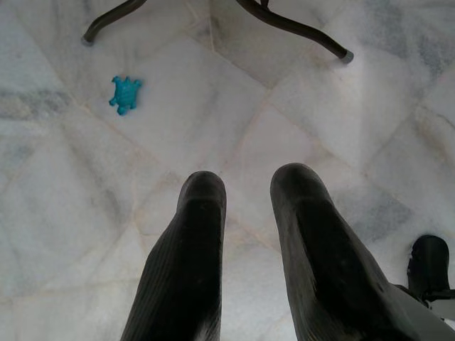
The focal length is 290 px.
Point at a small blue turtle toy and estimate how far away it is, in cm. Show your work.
Pixel: (125, 93)
Opposite edges: (119, 114), (128, 77)
Apparent span = √((128 − 119)² + (114 − 77)²) = 38 px
Real span ≈ 9.3 cm
Distance = focal length × real span ÷ apparent span = 290 × 9.3 ÷ 38 = 71.0 cm
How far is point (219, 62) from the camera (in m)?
0.69
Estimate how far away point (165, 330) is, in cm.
9.0
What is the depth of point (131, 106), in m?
0.69
